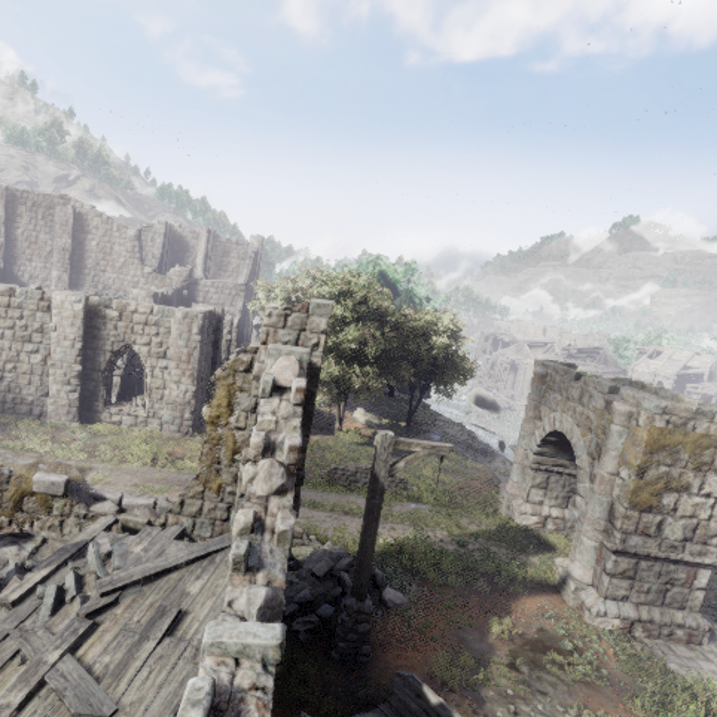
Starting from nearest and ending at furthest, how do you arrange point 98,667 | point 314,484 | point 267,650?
point 267,650, point 98,667, point 314,484

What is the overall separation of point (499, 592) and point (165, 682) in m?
9.52

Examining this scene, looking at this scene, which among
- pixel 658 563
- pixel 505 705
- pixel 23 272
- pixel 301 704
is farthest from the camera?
pixel 23 272

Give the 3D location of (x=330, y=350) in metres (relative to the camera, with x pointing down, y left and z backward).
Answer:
(-0.35, 1.38, -23.51)

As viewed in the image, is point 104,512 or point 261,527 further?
point 104,512

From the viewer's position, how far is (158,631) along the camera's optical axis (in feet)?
22.0

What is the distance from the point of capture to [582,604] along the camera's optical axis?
41.1ft

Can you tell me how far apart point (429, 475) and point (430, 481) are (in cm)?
58

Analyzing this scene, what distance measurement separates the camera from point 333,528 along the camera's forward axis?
14760 mm

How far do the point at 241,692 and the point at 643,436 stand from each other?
10.9 m

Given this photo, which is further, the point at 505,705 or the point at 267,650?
the point at 505,705

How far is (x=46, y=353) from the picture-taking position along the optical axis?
20872 mm

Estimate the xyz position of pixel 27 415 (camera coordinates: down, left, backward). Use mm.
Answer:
(2635, 14987, -21170)

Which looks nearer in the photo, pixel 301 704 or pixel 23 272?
pixel 301 704

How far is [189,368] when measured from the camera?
2138 cm

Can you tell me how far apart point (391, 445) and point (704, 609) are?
13221 mm

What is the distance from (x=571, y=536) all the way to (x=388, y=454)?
12250 mm

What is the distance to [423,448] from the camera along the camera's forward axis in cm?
933

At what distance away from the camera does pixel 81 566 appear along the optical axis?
826 centimetres

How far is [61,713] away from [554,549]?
14.9 metres

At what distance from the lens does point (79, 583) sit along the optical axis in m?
7.81

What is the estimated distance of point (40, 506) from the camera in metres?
9.84

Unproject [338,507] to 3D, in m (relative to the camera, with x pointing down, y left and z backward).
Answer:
(5.25, 0.71, -16.43)
